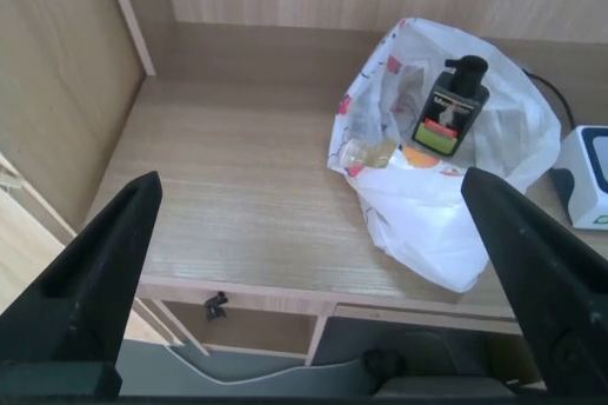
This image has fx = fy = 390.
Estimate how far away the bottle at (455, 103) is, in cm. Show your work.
Real size: about 5.6 cm
Edge pixels: (432, 92), (477, 114)
Size in pixels = sqrt((477 - 432)^2 + (114 - 92)^2) = 50 px
Distance from the camera = focal length * real size / size in pixels = 390 * 5.6 / 50 = 43.7 cm
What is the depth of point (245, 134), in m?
0.537
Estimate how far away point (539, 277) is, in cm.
9.3
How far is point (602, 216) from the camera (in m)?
0.426
